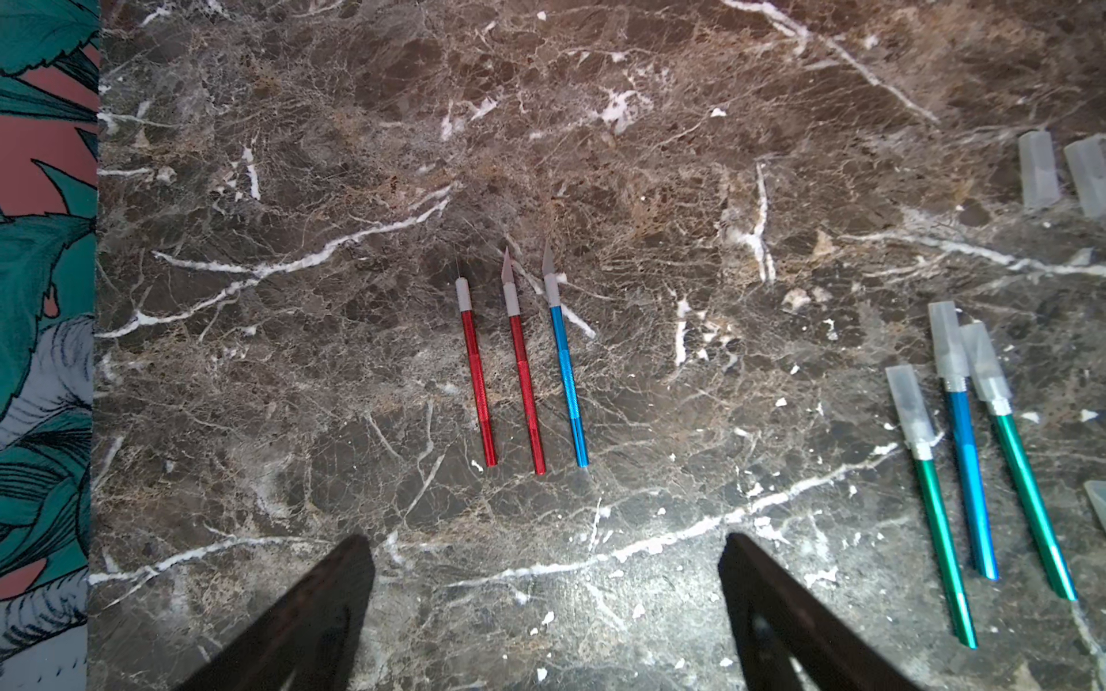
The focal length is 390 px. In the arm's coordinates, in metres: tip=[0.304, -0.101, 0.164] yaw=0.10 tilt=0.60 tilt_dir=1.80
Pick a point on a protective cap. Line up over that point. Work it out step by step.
Protective cap: at (992, 390)
Going straight down, the gripper lands at: (565, 451)
Gap right in the picture ≈ 0.237 m
Gap up in the picture ≈ 0.035 m
Picture right, in the arm's axes = (cos(yaw), sin(yaw)) = (cos(0.10), sin(0.10)) = (0.995, 0.100)
Picture up, in the arm's axes = (-sin(yaw), cos(yaw)) = (-0.100, 0.995)
Move = gap right × picture right + gap up × picture up = 0.237 × (0.995, 0.100) + 0.035 × (-0.100, 0.995) = (0.232, 0.059) m
Goal = tip + move = (0.304, -0.101) + (0.232, 0.059) = (0.536, -0.042) m
Distance to move = √(0.232² + 0.059²) = 0.239 m
Already lined up (within 0.02 m)? 0.239 ≥ 0.02, so no
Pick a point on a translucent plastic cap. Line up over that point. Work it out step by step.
Translucent plastic cap: at (916, 423)
Going straight down, the gripper lands at: (565, 451)
Gap right in the picture ≈ 0.197 m
Gap up in the picture ≈ 0.017 m
Picture right, in the arm's axes = (cos(yaw), sin(yaw)) = (cos(0.10), sin(0.10)) = (0.995, 0.100)
Picture up, in the arm's axes = (-sin(yaw), cos(yaw)) = (-0.100, 0.995)
Move = gap right × picture right + gap up × picture up = 0.197 × (0.995, 0.100) + 0.017 × (-0.100, 0.995) = (0.194, 0.037) m
Goal = tip + move = (0.304, -0.101) + (0.194, 0.037) = (0.498, -0.064) m
Distance to move = √(0.194² + 0.037²) = 0.197 m
Already lined up (within 0.02 m)? 0.197 ≥ 0.02, so no
